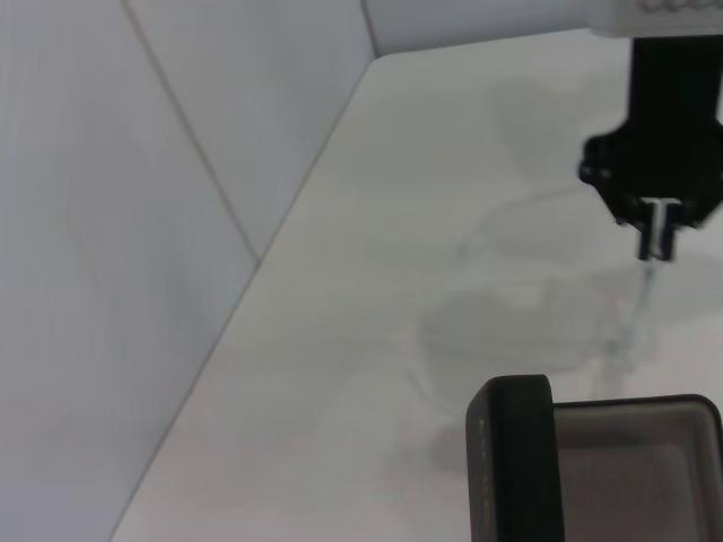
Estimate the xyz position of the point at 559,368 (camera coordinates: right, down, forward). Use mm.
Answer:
(142, 65, 478)

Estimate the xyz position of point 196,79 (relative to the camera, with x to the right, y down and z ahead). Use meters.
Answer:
(-0.128, -0.158, 0.560)

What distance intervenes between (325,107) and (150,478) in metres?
0.456

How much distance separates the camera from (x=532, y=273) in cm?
55.0

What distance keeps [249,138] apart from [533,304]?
0.300 meters

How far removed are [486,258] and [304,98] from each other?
0.944 ft

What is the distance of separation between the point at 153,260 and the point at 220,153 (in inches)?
4.97

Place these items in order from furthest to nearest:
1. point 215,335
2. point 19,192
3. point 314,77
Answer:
point 314,77
point 215,335
point 19,192

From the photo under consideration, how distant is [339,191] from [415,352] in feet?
0.804

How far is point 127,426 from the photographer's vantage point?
50.1 cm

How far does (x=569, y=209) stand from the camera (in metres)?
0.591

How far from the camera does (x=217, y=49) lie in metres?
0.584

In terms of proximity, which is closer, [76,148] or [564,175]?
[76,148]

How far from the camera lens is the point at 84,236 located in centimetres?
45.6

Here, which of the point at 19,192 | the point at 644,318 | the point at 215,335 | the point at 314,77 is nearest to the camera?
the point at 19,192

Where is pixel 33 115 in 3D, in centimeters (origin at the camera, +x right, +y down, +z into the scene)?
(-19.1, -9.5, 41.5)

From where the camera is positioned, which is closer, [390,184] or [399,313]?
[399,313]

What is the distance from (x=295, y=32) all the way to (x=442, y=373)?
401mm

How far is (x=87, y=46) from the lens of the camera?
45.1 centimetres

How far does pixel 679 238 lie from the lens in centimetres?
53.2

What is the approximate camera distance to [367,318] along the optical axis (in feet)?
1.861

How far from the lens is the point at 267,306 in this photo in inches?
24.19

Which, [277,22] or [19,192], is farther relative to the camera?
[277,22]
